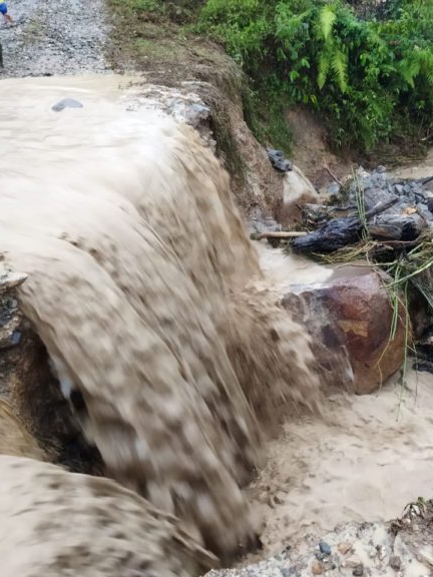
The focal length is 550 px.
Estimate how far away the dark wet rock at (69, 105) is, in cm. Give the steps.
Edges: (51, 109), (82, 103)
Real size ≈ 30.6 cm
Apparent size = √((82 - 51)² + (109 - 103)²) = 32 px
Depth = focal length × real size / apparent size = 550 × 30.6 / 32 = 525.9 cm
